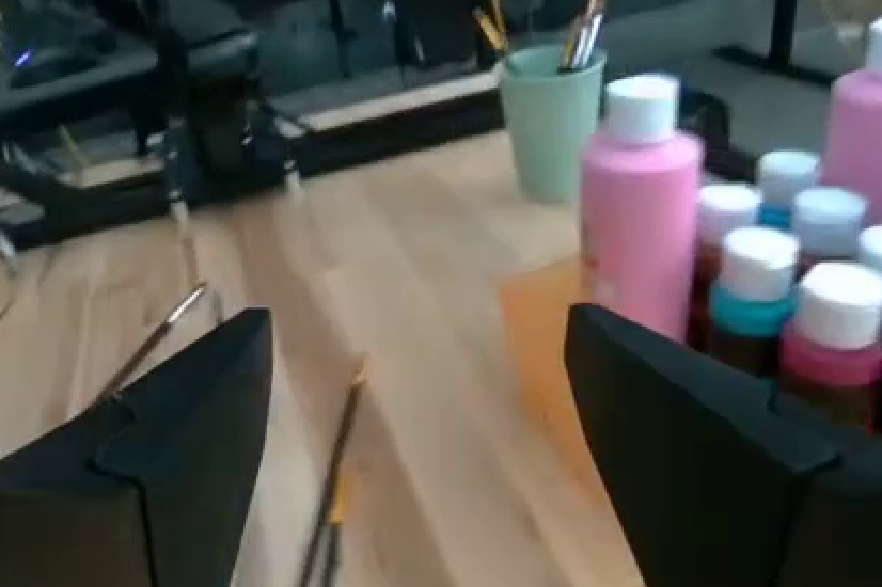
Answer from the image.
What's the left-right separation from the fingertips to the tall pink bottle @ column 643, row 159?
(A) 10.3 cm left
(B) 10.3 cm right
B
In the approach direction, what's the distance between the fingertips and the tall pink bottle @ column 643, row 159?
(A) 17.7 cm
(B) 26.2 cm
A
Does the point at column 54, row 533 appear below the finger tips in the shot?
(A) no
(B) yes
B
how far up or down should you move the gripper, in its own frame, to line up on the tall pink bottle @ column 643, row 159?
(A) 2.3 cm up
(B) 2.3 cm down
B
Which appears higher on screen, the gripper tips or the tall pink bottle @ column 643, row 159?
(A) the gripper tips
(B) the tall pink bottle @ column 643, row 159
B
